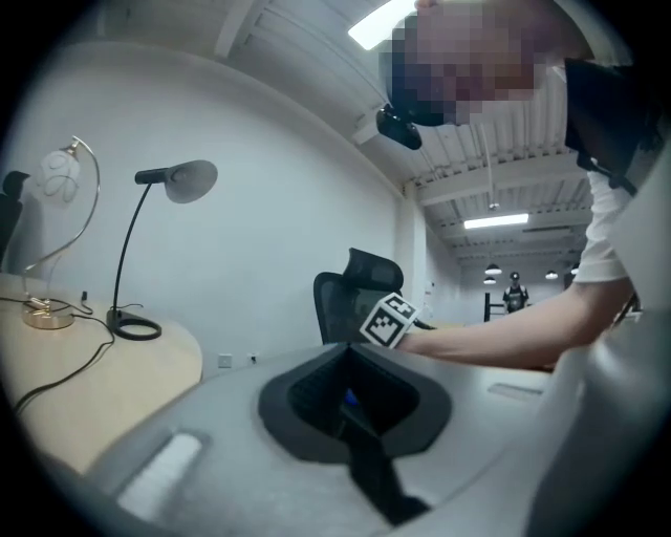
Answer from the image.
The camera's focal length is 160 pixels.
What's the length of the vector from pixel (431, 196) to the chair at (356, 286) in m?
Answer: Around 2.3 meters.
Which is farther from the spot the photo was taken from, pixel (303, 195) or the chair at (356, 286)?
Answer: Pixel (303, 195).
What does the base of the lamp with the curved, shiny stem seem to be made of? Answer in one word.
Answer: metal
Need depth of pixel (268, 251) from the camera. (Unit: m)
Answer: Around 1.0 meters.
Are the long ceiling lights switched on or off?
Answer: switched on
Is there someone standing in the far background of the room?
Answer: yes, there is
